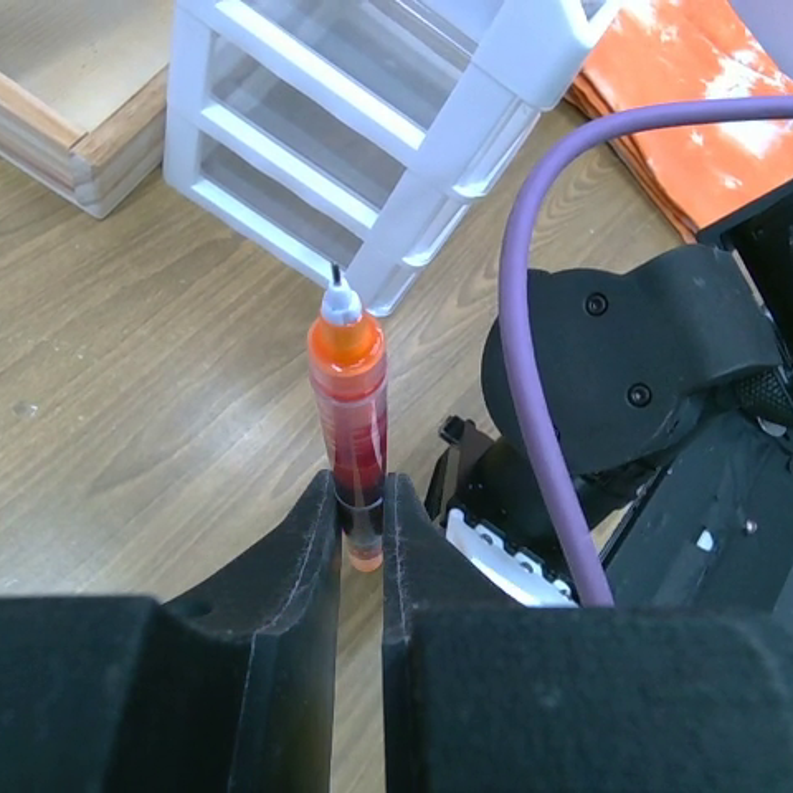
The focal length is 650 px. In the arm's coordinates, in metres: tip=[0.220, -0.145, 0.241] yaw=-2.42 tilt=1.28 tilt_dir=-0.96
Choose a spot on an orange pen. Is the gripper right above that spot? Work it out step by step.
Orange pen: at (346, 337)
Where the gripper would land: (239, 588)
Gap right in the image ≈ -0.025 m, after correcting for the viewing angle (in raw pixels, the point is right of the landing spot)
Gap up in the image ≈ -0.001 m
Image right, in the arm's axes = (cos(yaw), sin(yaw)) = (cos(-2.42), sin(-2.42)) = (-0.751, -0.661)
Image up, in the arm's axes = (-sin(yaw), cos(yaw)) = (0.661, -0.751)
Move = gap right * image right + gap up * image up = -0.025 * (-0.751, -0.661) + (-0.001) * (0.661, -0.751) = (0.018, 0.017) m
New position = tip + move = (0.220, -0.145) + (0.018, 0.017) = (0.238, -0.128) m
Distance to move = sqrt(0.018^2 + 0.017^2) = 0.025 m
Lined up (within 0.02 m)? 0.025 >= 0.02, so no
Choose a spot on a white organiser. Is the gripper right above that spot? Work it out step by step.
White organiser: at (342, 128)
Where the gripper would land: (239, 588)
Gap right in the image ≈ 0.018 m
Gap up in the image ≈ 0.214 m
Image right, in the arm's axes = (cos(yaw), sin(yaw)) = (cos(-2.42), sin(-2.42)) = (-0.751, -0.661)
Image up, in the arm's axes = (-sin(yaw), cos(yaw)) = (0.661, -0.751)
Move = gap right * image right + gap up * image up = 0.018 * (-0.751, -0.661) + 0.214 * (0.661, -0.751) = (0.128, -0.173) m
New position = tip + move = (0.220, -0.145) + (0.128, -0.173) = (0.348, -0.318) m
Distance to move = sqrt(0.128^2 + (-0.173)^2) = 0.215 m
Lined up (within 0.02 m)? 0.215 >= 0.02, so no
